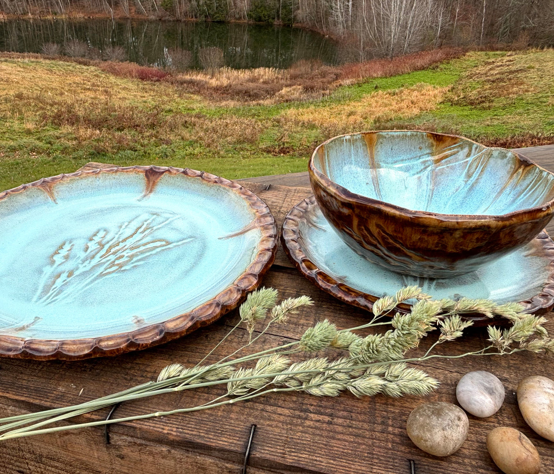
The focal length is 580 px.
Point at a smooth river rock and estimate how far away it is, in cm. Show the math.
Position in the image: (438, 427)
Opposite edges: (406, 425), (467, 430)
Apparent size = √((467 − 406)² + (430 − 425)²) = 61 px
True size ≈ 4.5 cm
Distance from the camera = focal length × true size ÷ apparent size = 580 × 4.5 ÷ 61 = 42.8 cm
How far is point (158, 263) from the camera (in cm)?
54.6
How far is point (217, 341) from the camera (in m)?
0.496
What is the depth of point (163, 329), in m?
0.463
